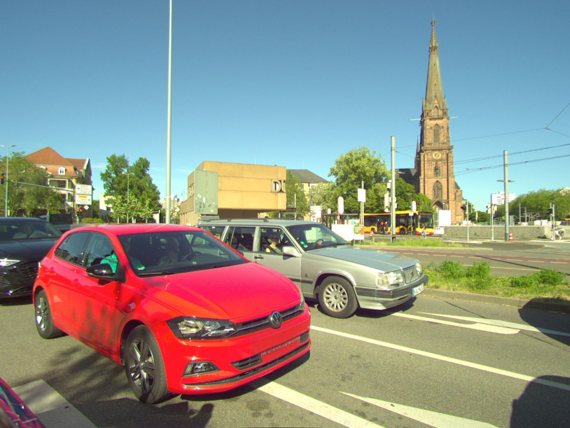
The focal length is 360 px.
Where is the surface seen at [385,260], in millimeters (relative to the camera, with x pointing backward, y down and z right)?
(-5318, 679, 1495)

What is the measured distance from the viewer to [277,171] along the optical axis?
1539 inches

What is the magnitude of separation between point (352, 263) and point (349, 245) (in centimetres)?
125

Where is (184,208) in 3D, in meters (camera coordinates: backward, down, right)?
(-50.96, -0.78, -14.54)

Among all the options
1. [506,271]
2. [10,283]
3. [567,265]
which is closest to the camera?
[10,283]

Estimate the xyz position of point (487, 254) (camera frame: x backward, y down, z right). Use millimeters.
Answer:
(-16567, 1823, 9390)

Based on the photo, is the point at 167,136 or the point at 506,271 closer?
the point at 506,271

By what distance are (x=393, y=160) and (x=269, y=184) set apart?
17191mm

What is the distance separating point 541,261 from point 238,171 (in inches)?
1126

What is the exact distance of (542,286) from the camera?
715cm

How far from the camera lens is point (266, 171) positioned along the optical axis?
38576mm

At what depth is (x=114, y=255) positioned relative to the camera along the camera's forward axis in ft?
13.4

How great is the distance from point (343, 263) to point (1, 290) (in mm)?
5808

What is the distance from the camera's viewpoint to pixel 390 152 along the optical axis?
80.1 feet

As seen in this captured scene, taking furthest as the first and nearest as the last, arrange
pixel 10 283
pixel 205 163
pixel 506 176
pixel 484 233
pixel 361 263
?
pixel 484 233 > pixel 205 163 > pixel 506 176 > pixel 10 283 > pixel 361 263

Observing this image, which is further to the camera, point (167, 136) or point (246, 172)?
point (246, 172)

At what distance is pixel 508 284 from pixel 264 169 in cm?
3210

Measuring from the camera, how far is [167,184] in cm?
1470

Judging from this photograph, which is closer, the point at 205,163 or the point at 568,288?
the point at 568,288

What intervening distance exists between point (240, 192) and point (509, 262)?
27.8m

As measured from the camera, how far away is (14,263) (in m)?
6.22

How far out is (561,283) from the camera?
782cm

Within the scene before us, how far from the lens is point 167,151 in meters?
14.8
